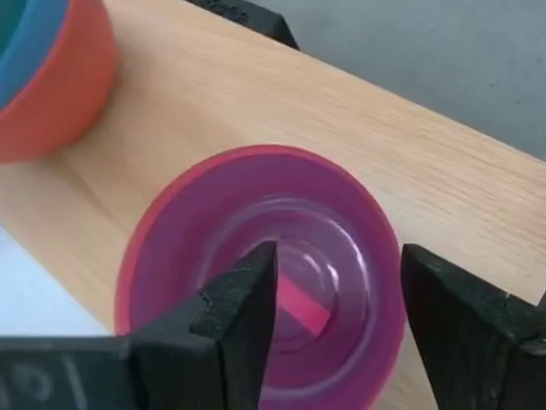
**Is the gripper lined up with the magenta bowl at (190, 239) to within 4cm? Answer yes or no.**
No.

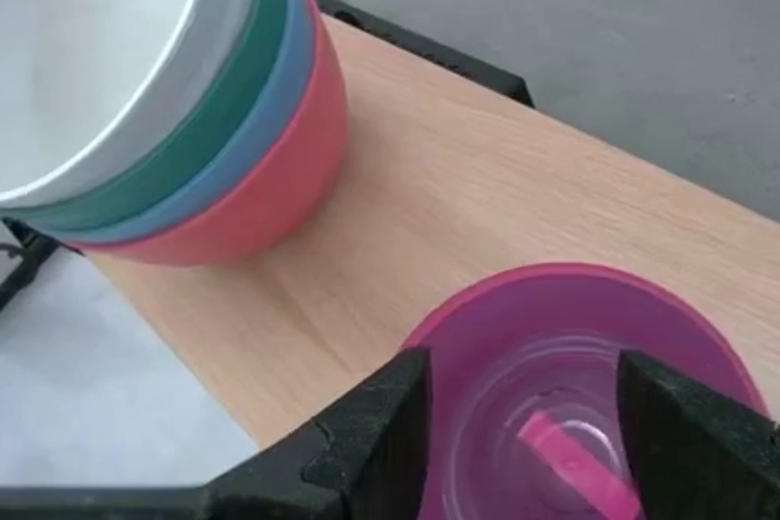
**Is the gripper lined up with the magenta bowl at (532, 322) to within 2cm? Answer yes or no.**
No.

